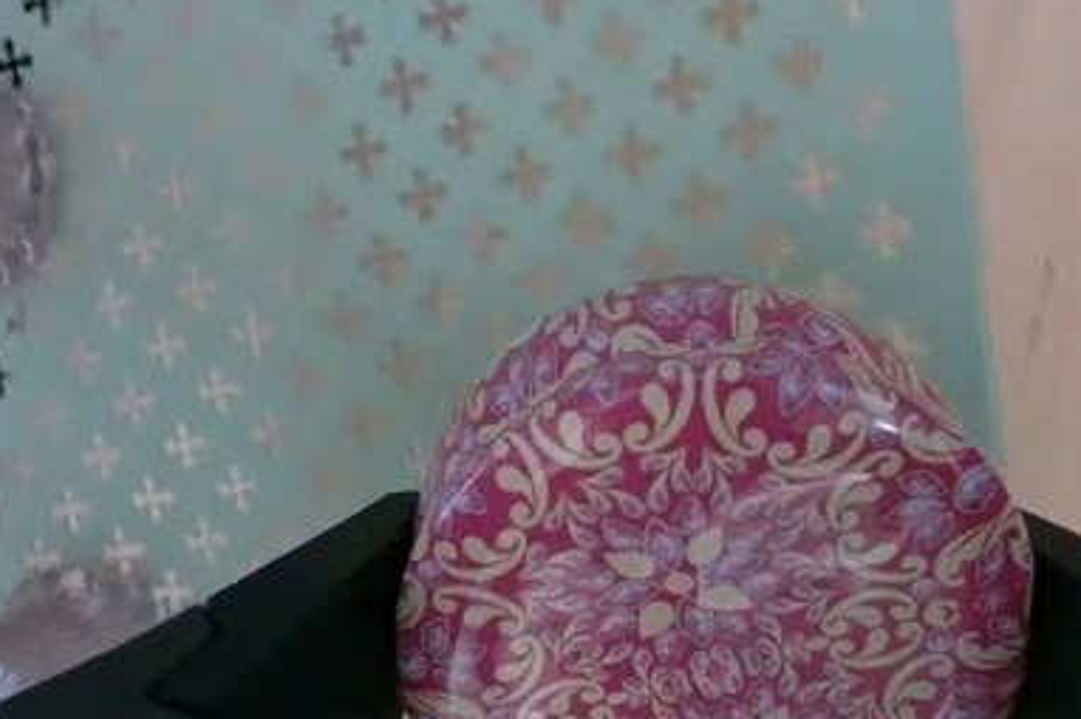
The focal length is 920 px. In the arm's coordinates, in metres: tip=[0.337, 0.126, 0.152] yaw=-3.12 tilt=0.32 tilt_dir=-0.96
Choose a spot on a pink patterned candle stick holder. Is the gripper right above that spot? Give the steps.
Pink patterned candle stick holder: at (717, 564)
Spot straight below the gripper: (693, 537)
Offset right in the image ≈ 0.005 m
Offset up in the image ≈ 0.004 m
Image right, in the arm's axes = (cos(yaw), sin(yaw)) = (cos(-3.12), sin(-3.12)) = (-1.000, -0.022)
Image up, in the arm's axes = (-sin(yaw), cos(yaw)) = (0.022, -1.000)
Move = offset right × image right + offset up × image up = 0.005 × (-1.000, -0.022) + 0.004 × (0.022, -1.000) = (-0.005, -0.004) m
Target = tip + move = (0.337, 0.126) + (-0.005, -0.004) = (0.332, 0.122) m
Length of the move = √((-0.005)² + (-0.004)²) = 0.006 m
Lined up (within 0.02 m)? 0.006 < 0.02, so yes
